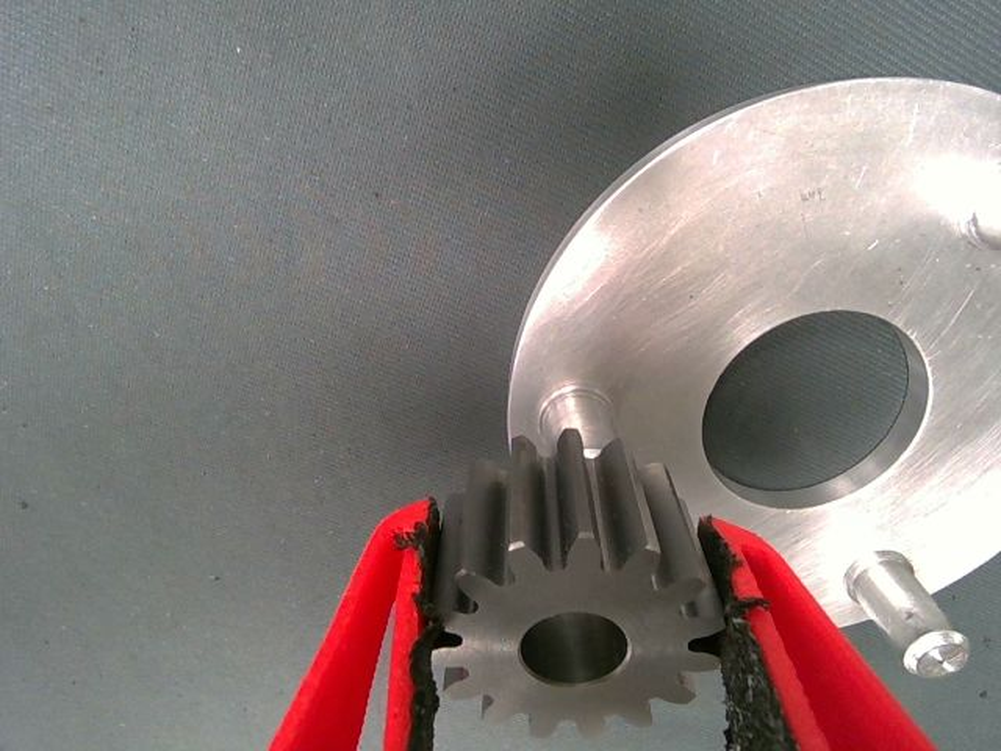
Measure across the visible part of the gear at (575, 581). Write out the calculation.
Real span ~ 3.5 cm
Opposite edges: (436, 586), (710, 578)
Apparent span = sqrt((710 - 436)**2 + (586 - 578)**2) = 274 px
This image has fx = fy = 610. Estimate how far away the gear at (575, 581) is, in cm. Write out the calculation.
Distance = focal length * real span / apparent span = 610 * 3.5 / 274 = 7.8 cm
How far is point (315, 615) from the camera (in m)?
0.165
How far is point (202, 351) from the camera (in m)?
0.132
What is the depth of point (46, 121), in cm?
11.2
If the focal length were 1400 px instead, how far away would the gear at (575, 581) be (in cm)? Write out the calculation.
Distance = focal length * real span / apparent span = 1400 * 3.5 / 274 = 17.9 cm
